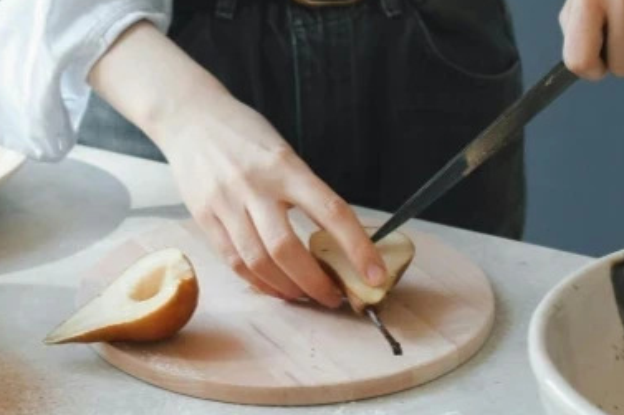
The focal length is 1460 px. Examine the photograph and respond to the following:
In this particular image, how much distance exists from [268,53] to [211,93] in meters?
0.24

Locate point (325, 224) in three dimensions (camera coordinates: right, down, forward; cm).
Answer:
(1, 1, 88)

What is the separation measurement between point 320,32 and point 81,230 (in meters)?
0.27

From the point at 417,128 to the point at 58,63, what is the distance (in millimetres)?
359

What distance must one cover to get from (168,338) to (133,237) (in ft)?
0.56

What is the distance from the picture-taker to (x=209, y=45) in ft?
3.82

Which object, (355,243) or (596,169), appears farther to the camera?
(596,169)

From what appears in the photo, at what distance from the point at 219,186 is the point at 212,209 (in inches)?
0.6

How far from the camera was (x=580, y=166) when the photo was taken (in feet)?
7.02

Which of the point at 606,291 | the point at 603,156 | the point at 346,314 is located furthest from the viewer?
the point at 603,156

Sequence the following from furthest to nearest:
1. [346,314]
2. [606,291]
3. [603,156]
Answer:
1. [603,156]
2. [346,314]
3. [606,291]

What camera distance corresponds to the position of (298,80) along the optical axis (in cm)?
118

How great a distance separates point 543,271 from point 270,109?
0.32 m

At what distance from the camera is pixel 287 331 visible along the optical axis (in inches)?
34.0

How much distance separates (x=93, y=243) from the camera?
1002mm

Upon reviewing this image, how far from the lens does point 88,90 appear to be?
103 cm

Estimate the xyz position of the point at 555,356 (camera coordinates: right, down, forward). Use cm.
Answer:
(11, 7, 69)

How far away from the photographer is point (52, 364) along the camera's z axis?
32.9 inches

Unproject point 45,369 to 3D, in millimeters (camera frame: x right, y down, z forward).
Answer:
(-153, 93, 830)

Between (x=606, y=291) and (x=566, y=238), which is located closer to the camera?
(x=606, y=291)

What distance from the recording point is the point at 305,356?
0.83 meters

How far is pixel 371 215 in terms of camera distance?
1.04m
